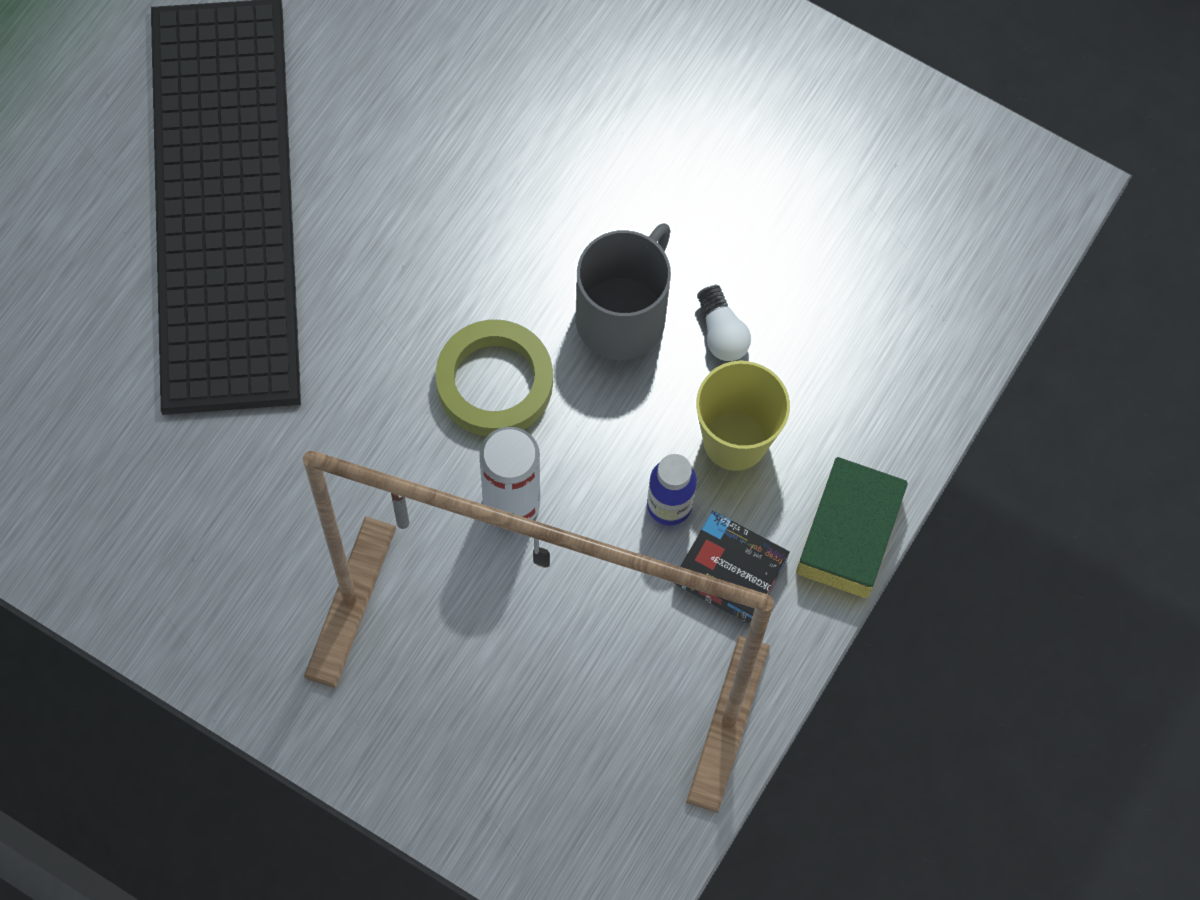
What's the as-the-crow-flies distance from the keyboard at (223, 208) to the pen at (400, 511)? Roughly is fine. The distance from the keyboard at (223, 208) to the pen at (400, 511) is 56 cm.
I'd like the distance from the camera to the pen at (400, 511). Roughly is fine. Along the camera's viewing axis, the pen at (400, 511) is 181 cm out.
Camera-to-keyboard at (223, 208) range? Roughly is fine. The picture puts the keyboard at (223, 208) at a depth of 225 cm.
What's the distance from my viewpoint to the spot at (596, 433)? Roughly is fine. The range from the camera to the spot at (596, 433) is 219 cm.
